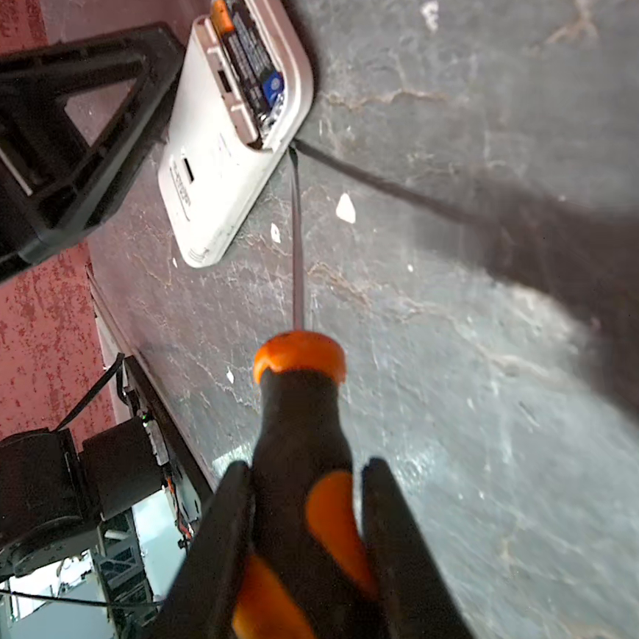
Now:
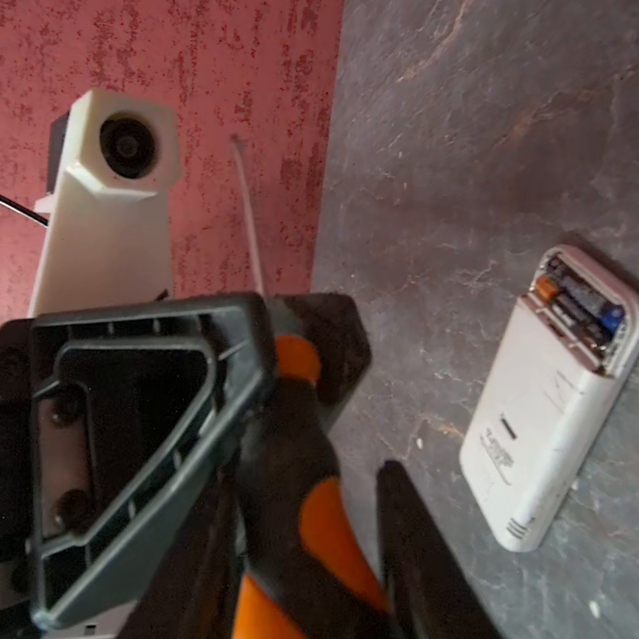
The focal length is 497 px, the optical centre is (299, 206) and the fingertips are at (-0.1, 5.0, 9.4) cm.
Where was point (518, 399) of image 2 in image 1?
[194, 145]
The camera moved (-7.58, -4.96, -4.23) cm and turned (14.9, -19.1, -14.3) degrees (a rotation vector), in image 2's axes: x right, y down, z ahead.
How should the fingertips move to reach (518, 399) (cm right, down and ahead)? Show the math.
Match in image 1: (194, 145)
Lens distortion: small
Corrected for the turn = (194, 145) rotated by (-14.9, 19.1, 14.3) degrees = (363, 272)
Shift in x = 363 - 518 = -155 px
Pixels from centre = 363 - 299 = 64 px
Depth = (focal length * move right - pixels from centre * move ahead) / shift = (497 * (-7.58) - 64 * (-4.23)) / (-155) = (-3767.26 - (-270.72)) / (-155) = -3496.54 / (-155) = 22.6 cm
Right of the camera ≈ 10.0 cm
Down from the camera ≈ 8.2 cm
Offset = (right, down, depth) - fingertips = (10.0, 8.2, 22.6) - (-0.1, 5.0, 9.4) = (10.1, 3.2, 13.2) cm
Would closing now pinch that exact spot? no
